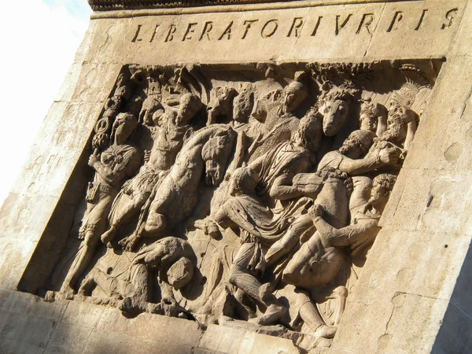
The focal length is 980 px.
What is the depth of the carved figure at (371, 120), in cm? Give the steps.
Endpoints: (376, 101), (376, 136)
Real size ≈ 32.6 cm
Size in the image = 136 - 101 = 35 px
Distance = focal length · real size / size in the image = 980 · 32.6 / 35 = 912.8 cm
